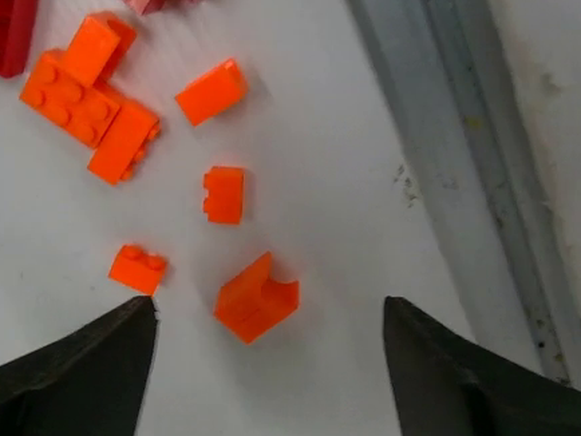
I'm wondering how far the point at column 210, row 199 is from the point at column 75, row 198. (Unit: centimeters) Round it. 4 centimetres.
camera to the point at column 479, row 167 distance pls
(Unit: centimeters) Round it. 18 centimetres.
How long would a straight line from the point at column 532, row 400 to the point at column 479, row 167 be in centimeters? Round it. 12 centimetres.
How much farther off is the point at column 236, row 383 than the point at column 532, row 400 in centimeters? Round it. 12 centimetres.
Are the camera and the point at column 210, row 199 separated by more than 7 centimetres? Yes.
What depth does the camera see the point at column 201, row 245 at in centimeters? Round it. 17 centimetres.
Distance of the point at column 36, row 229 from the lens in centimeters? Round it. 17 centimetres.
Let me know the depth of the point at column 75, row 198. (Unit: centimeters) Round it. 16 centimetres.
